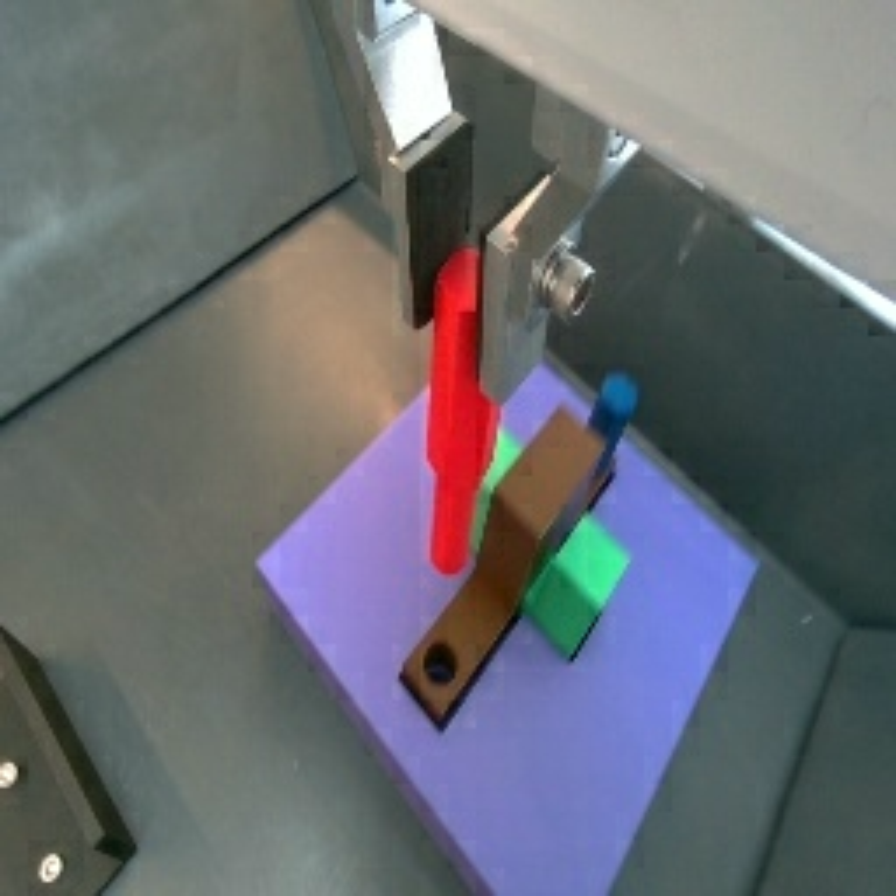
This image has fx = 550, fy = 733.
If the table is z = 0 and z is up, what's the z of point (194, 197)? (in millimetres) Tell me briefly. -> Point (194, 197) is 41 millimeters above the table.
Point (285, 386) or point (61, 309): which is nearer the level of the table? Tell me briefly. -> Of point (285, 386) and point (61, 309), point (285, 386) is lower.
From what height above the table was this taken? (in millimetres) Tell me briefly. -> The camera is 359 millimeters above the table.
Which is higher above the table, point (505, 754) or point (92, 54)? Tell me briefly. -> The one that's higher is point (92, 54).
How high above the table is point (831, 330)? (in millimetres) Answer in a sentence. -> Relative to the table, the height of point (831, 330) is 134 millimeters.
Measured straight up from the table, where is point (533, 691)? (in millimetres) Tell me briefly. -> Measured up from the table, point (533, 691) is at 53 millimeters.
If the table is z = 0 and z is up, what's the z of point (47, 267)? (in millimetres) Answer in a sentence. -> Relative to the table, the height of point (47, 267) is 47 millimeters.
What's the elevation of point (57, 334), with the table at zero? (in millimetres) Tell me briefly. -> Point (57, 334) is 22 millimeters above the table.
